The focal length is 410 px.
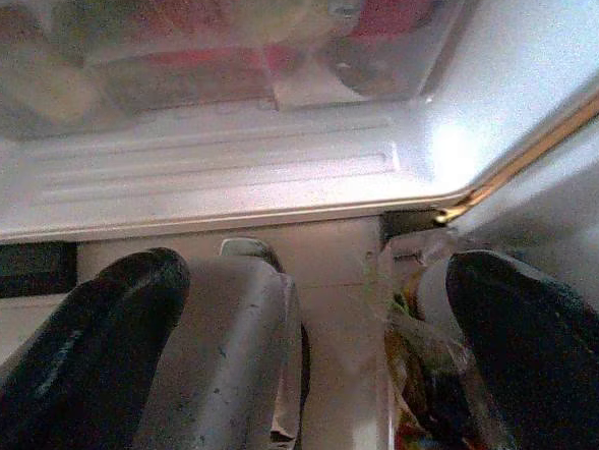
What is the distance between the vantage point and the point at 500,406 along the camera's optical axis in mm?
83

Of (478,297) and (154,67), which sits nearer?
(478,297)

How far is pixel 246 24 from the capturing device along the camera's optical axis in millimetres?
370

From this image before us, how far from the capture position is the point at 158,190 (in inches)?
18.94

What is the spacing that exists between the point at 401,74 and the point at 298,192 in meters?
0.171

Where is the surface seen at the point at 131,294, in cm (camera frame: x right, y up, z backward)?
(-3.0, -1.2, -7.4)

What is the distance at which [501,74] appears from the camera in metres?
0.357

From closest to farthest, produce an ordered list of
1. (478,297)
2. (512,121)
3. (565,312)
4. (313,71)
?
1. (565,312)
2. (478,297)
3. (512,121)
4. (313,71)

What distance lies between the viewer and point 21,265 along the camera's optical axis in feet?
1.732

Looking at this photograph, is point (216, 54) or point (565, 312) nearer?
point (565, 312)

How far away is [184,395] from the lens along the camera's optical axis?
10.8 cm

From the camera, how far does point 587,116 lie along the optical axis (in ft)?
0.876

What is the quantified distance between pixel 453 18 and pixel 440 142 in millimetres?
118

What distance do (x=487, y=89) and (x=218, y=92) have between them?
27.8 cm

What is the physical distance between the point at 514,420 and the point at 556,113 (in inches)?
11.31

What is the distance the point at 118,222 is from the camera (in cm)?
48.6

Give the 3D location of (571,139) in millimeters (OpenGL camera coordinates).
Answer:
(187, 59, -283)

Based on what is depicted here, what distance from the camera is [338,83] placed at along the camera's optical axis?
1.473ft

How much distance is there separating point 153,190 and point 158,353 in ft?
1.376

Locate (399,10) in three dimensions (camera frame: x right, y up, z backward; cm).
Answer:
(8.8, 18.9, -36.0)

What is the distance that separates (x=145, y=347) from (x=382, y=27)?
0.384 m

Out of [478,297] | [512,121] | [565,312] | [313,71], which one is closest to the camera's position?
[565,312]
